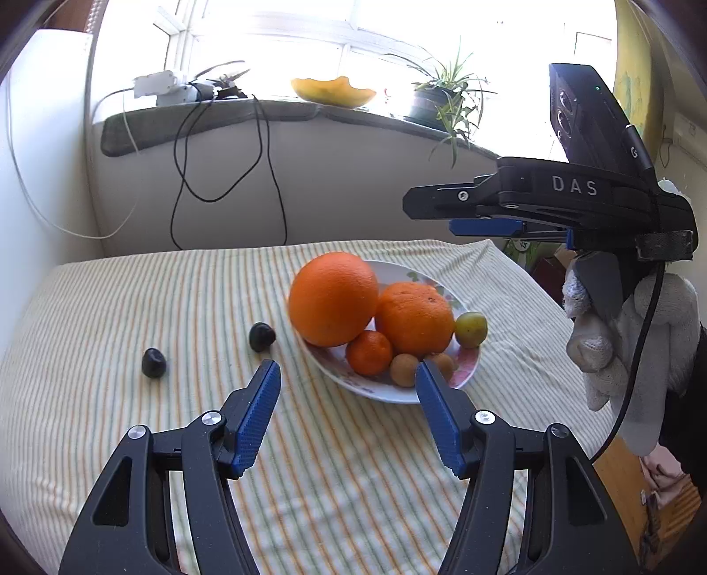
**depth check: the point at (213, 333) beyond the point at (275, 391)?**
yes

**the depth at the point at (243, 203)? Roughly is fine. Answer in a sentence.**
It's roughly 49 centimetres from the lens.

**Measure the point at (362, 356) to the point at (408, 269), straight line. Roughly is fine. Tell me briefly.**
Roughly 15 centimetres in a straight line.

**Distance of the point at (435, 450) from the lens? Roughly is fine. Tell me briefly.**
18 centimetres, roughly.

